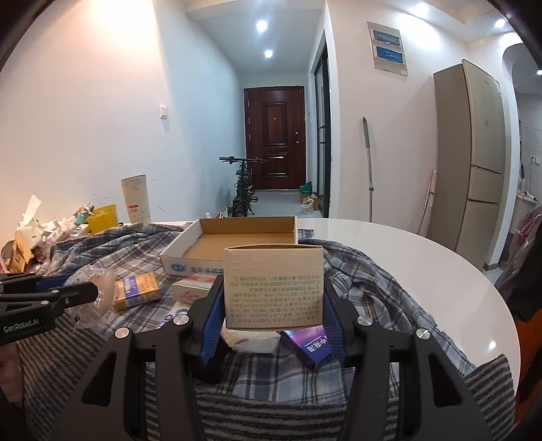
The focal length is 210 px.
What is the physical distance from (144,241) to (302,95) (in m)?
4.19

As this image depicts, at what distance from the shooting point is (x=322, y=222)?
0.58 meters

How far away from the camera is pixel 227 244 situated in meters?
0.45

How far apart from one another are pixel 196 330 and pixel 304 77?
176.20 inches

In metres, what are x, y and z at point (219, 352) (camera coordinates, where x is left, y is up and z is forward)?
(0.050, -0.125, 0.176)

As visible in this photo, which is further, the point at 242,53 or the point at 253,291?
the point at 242,53

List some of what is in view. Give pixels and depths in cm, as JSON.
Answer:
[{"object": "worktop", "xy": [423, 268], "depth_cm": 33.3}]

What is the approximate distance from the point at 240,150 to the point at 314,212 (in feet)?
5.88

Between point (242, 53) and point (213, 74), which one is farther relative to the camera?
point (242, 53)

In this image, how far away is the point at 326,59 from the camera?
1.89 meters

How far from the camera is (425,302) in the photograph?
24.9 centimetres

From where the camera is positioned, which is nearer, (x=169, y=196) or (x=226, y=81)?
(x=169, y=196)

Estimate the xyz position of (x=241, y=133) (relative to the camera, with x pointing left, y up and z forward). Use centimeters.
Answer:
(53.5, 175.4, 363.8)

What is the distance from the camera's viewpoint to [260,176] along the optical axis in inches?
166.53

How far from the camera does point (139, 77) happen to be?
0.82 meters

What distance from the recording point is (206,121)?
6.461ft

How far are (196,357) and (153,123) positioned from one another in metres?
1.46

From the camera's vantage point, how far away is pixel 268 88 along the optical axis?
3524 millimetres
